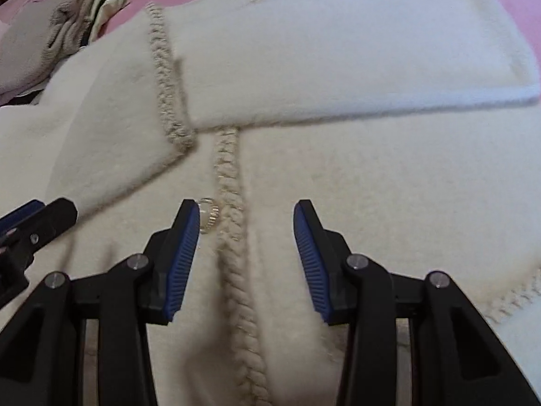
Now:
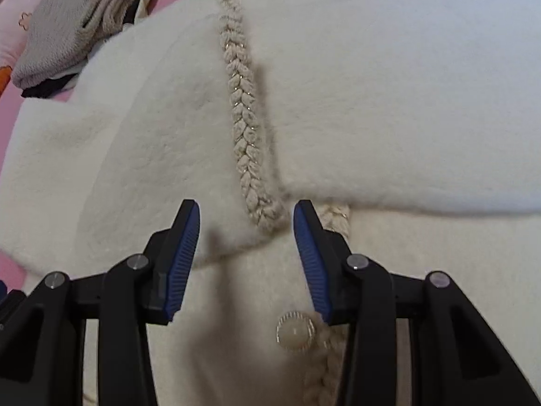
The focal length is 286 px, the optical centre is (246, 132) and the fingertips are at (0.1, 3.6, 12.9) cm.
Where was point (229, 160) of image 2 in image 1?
[154, 108]
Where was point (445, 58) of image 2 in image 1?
[309, 31]
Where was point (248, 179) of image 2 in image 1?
[166, 115]
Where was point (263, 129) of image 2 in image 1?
[177, 87]
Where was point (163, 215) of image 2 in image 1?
[112, 153]
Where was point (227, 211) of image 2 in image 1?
[153, 140]
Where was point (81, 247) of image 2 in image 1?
[51, 194]
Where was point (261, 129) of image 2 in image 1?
[176, 87]
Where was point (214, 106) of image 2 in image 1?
[145, 78]
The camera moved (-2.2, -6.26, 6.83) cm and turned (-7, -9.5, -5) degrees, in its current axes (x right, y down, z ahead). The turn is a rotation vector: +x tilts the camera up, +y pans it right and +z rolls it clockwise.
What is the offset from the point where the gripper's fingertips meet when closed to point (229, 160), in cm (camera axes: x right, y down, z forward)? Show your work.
In image 1: (154, 108)
Lens distortion: small
Corrected for the turn = (154, 108) rotated by (7, 9.5, 5) degrees = (207, 68)
Shift in y = 68 − 160 = -92 px
Pixels from centre = 68 − 132 = -64 px
Depth = (focal length × move down − pixels from centre × move ahead) ÷ shift = (286 × (-6.26) − (-64) × 6.83) ÷ (-92) = (-1790.36 − (-437.12)) ÷ (-92) = -1353.24 ÷ (-92) = 14.7 cm
Right of the camera = (x − centre x) × depth ÷ focal length = (229 − 246) × 14.7 ÷ 286 = -0.9 cm
Down from the camera = (y − centre y) × depth ÷ focal length = (160 − 132) × 14.7 ÷ 286 = 1.4 cm
Offset = (right, down, depth) − fingertips = (-0.9, 1.4, 14.7) − (0.1, 3.6, 12.9) = (-1.0, -2.2, 1.8) cm
Would the fingertips close on that exact spot? no
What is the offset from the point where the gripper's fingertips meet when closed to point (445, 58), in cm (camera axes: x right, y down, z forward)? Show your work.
In image 1: (309, 31)
Lens distortion: too large to triangulate
Depth ≈ 13.9 cm
Right of the camera ≈ 12.2 cm
Down from the camera ≈ -4.5 cm
Offset = (right, down, depth) − fingertips = (12.2, -4.5, 13.9) − (0.1, 3.6, 12.9) = (12.1, -8.1, 1.0) cm
Would the fingertips close on that exact spot? no
